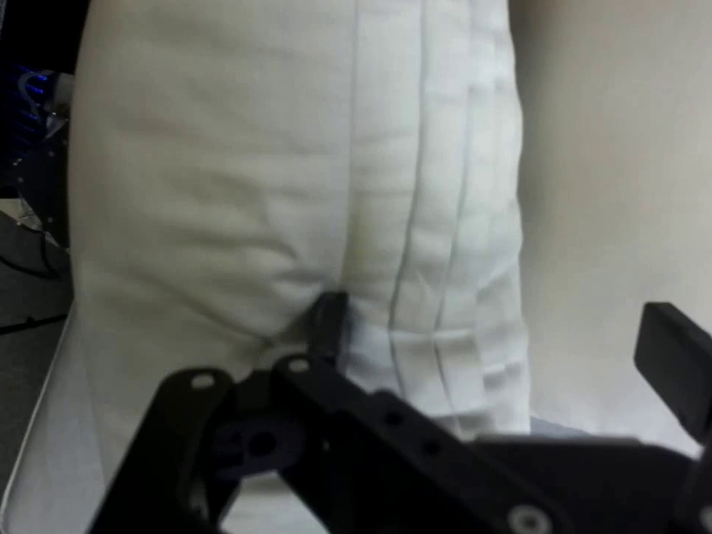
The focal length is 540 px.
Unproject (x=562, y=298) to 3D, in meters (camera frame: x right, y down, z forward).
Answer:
(0.087, 0.013, 0.226)

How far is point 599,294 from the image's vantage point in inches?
8.38

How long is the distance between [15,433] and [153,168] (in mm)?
1180

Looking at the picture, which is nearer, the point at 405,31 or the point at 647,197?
the point at 405,31

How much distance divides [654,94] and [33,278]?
1083 mm

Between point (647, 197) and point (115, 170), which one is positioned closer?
point (115, 170)

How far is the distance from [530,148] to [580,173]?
0.082 ft

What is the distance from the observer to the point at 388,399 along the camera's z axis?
9.7 centimetres

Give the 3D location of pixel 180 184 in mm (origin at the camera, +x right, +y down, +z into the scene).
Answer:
(-45, -21, 142)

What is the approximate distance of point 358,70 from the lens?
13.8 centimetres

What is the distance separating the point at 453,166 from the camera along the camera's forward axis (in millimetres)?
152

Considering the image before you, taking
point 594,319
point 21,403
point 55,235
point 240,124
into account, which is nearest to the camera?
point 240,124

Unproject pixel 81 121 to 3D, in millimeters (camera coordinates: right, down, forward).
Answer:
(-74, -40, 151)

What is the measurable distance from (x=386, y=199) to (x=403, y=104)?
0.083ft

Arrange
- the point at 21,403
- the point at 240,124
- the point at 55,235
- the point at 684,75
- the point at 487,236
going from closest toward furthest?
the point at 240,124, the point at 487,236, the point at 684,75, the point at 55,235, the point at 21,403

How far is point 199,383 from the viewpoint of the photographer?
0.352 feet

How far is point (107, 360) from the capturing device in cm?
16.6

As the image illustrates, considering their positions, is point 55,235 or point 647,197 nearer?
point 647,197

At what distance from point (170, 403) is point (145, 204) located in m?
0.06

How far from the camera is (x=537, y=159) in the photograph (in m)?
0.22

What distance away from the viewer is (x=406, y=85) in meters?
0.14

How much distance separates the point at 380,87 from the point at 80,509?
1.528 ft

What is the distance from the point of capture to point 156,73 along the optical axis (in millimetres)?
139
